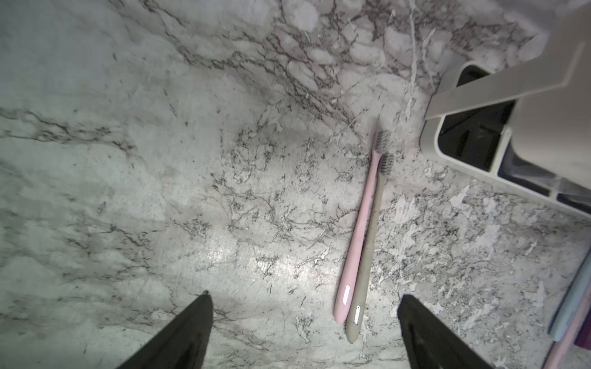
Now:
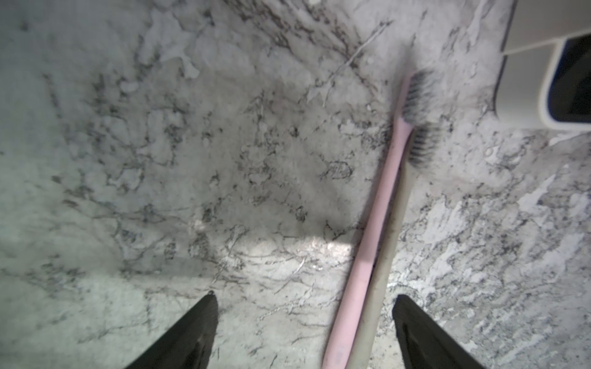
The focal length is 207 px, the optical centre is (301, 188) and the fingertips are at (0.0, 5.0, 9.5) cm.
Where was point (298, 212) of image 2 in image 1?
[323, 198]
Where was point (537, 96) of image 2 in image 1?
[433, 141]
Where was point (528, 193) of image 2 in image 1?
[455, 196]
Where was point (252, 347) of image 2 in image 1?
[291, 288]
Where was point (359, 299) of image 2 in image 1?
[357, 256]
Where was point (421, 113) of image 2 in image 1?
[382, 148]
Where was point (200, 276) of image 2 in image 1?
[268, 233]
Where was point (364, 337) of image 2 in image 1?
[361, 283]
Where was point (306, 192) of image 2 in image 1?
[327, 187]
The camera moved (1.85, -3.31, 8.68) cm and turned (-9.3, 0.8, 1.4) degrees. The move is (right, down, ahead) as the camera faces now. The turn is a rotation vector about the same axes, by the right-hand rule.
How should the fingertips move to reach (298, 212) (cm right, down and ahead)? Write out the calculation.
In image 1: (323, 198)
Lens distortion: small
With the camera's turn undone = (323, 198) rotated by (9.3, -0.8, -1.4) degrees = (320, 164)
Shift in y = 164 − 212 = -48 px
Pixels from centre = 164 − 188 = -24 px
Depth = (focal length × move down − pixels from centre × move ahead) ÷ shift = (207 × (-3.31) − (-24) × 8.68) ÷ (-48) = (-685.17 − (-208.32)) ÷ (-48) = -476.85 ÷ (-48) = 9.9 cm
Right of the camera = (x − centre x) × depth ÷ focal length = (298 − 301) × 9.9 ÷ 207 = -0.1 cm
Down from the camera = (y − centre y) × depth ÷ focal length = (212 − 188) × 9.9 ÷ 207 = 1.1 cm
Offset = (right, down, depth) − fingertips = (-0.1, 1.1, 9.9) − (0.0, 5.0, 9.5) = (-0.1, -3.9, 0.4) cm
Between the fingers? no
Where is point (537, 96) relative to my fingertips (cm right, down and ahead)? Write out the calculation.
In image 1: (433, 141)
Lens distortion: small
With the camera's turn undone = (433, 141) rotated by (9.3, -0.8, -1.4) degrees = (434, 101)
Shift in x = 434 − 537 = -103 px
Pixels from centre = 434 − 301 = 133 px
Depth = (focal length × move right − pixels from centre × move ahead) ÷ shift = (207 × 1.85 − 133 × 8.68) ÷ (-103) = (382.95 − 1154.44) ÷ (-103) = -771.49 ÷ (-103) = 7.5 cm
Right of the camera ≈ 8.6 cm
Down from the camera ≈ -3.1 cm
Offset = (right, down, depth) − fingertips = (8.6, -3.1, 7.5) − (0.0, 5.0, 9.5) = (8.6, -8.1, -2.0) cm
Between the fingers? no
